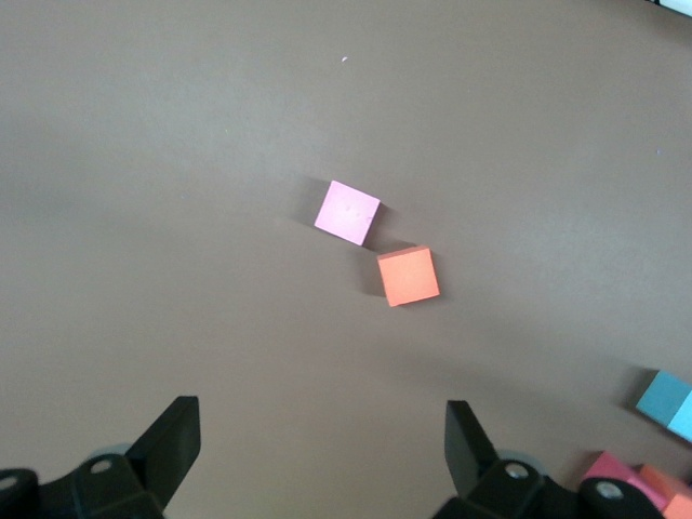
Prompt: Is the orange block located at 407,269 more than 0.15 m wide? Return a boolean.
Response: false

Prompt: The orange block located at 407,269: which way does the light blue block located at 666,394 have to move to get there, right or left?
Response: left

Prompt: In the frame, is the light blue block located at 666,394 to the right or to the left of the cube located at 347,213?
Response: right

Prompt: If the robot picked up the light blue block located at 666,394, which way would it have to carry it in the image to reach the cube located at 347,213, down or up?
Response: up

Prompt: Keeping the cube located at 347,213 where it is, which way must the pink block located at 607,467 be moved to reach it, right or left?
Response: left

